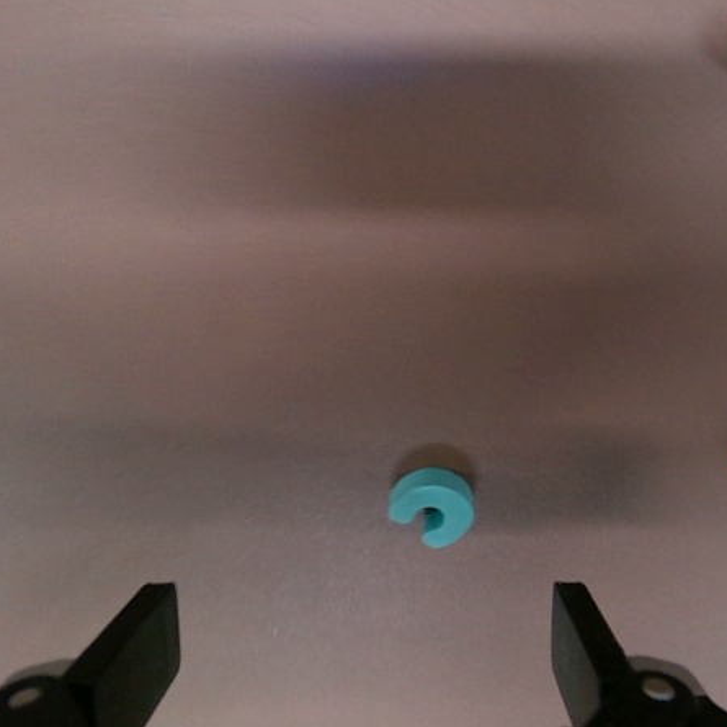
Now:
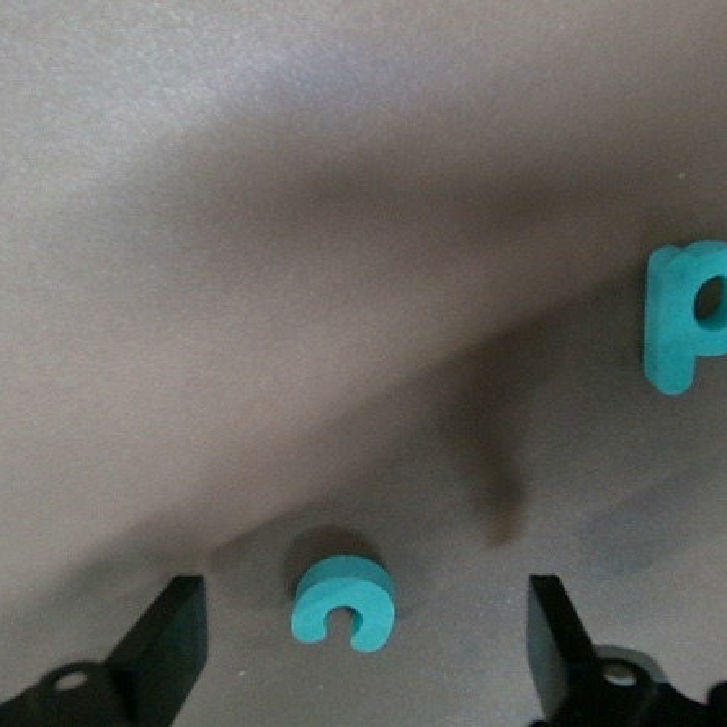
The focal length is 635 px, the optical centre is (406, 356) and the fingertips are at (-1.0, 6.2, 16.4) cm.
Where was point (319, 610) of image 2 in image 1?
[415, 503]
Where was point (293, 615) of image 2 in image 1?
[394, 497]
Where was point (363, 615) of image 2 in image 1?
[445, 519]
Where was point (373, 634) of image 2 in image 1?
[445, 535]
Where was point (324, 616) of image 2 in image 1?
[416, 509]
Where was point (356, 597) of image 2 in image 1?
[448, 505]
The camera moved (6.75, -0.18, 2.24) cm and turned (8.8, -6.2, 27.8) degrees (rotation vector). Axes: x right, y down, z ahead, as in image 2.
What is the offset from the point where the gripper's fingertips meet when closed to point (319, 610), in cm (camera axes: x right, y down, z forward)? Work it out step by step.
Match in image 1: (415, 503)
Lens distortion: small
With the camera's turn undone = (415, 503) rotated by (-8.8, 6.2, -27.8) degrees = (580, 569)
Disparity in x = 580 − 319 = 261 px
Pixels from centre = 580 − 406 = 174 px
Depth = (focal length × move right − pixels from centre × move ahead) / disparity = (635 × 6.75 − 174 × 2.24) / 261 = (4286.25 − 389.76) / 261 = 3896.49 / 261 = 14.9 cm
Right of the camera = (x − centre x) × depth / focal length = (319 − 406) × 14.9 / 635 = -2.0 cm
Down from the camera = (y − centre y) × depth / focal length = (610 − 356) × 14.9 / 635 = 6.0 cm
From the fingertips = (right, down, depth) − fingertips = (-2.0, 6.0, 14.9) − (-1.0, 6.2, 16.4) = (-1.0, -0.2, -1.5) cm
Between the fingers? yes
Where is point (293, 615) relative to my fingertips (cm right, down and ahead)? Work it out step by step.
Match in image 1: (394, 497)
Lens distortion: small
With the camera's turn undone = (394, 497) rotated by (-8.8, 6.2, -27.8) degrees = (557, 574)
Disparity in x = 557 − 293 = 264 px
Pixels from centre = 557 − 406 = 151 px
Depth = (focal length × move right − pixels from centre × move ahead) / disparity = (635 × 6.75 − 151 × 2.24) / 264 = (4286.25 − 338.24) / 264 = 3948.01 / 264 = 15.0 cm
Right of the camera = (x − centre x) × depth / focal length = (293 − 406) × 15.0 / 635 = -2.7 cm
Down from the camera = (y − centre y) × depth / focal length = (615 − 356) × 15.0 / 635 = 6.1 cm
From the fingertips = (right, down, depth) − fingertips = (-2.7, 6.1, 15.0) − (-1.0, 6.2, 16.4) = (-1.7, -0.1, -1.4) cm
Between the fingers? yes
